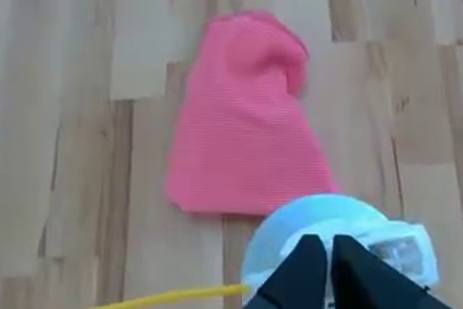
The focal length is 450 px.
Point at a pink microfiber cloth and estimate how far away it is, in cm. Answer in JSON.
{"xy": [248, 162], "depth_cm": 30.8}
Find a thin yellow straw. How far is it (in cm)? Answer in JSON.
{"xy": [170, 297], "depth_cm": 30.5}
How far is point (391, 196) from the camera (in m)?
0.329
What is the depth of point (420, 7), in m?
0.374
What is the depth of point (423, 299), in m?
0.072
